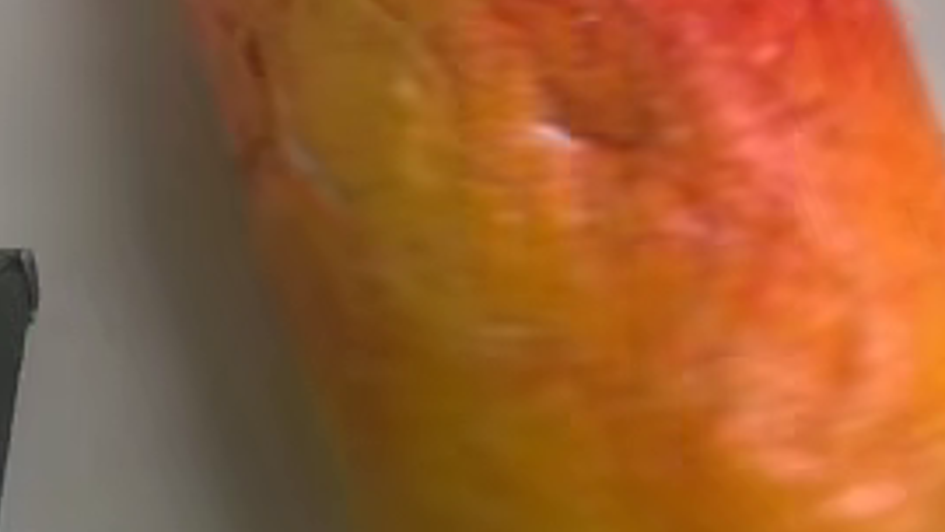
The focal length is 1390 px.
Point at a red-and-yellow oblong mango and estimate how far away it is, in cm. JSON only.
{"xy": [614, 225], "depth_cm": 7.1}
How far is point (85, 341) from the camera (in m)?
0.10
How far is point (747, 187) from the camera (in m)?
0.07
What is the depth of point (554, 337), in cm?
7.1
